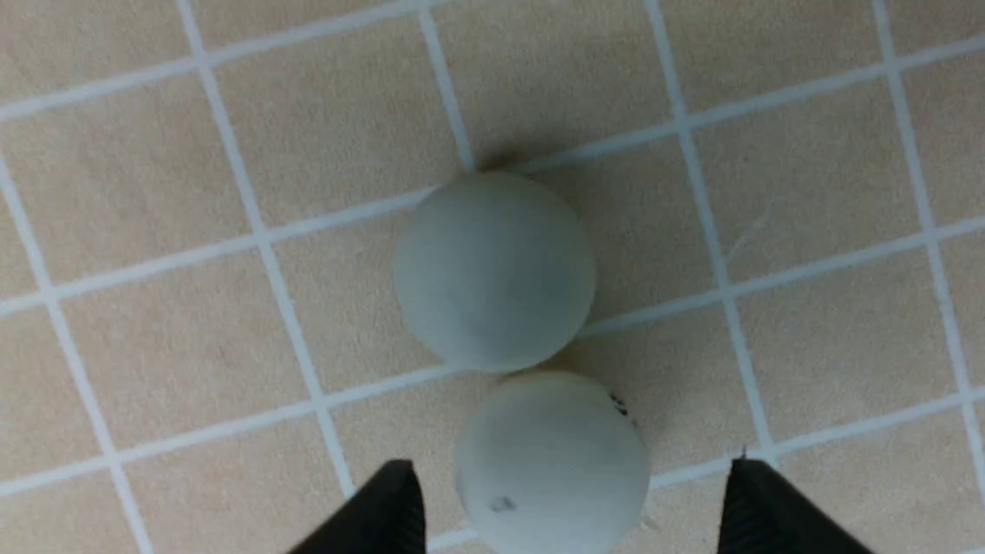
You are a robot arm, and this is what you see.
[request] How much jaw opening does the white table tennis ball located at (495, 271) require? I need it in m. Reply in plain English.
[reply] To fit around the white table tennis ball located at (495, 271), the fingers should spread 0.037 m.
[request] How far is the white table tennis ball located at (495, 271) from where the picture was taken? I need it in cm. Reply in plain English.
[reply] The white table tennis ball located at (495, 271) appears at a camera distance of 13.9 cm.
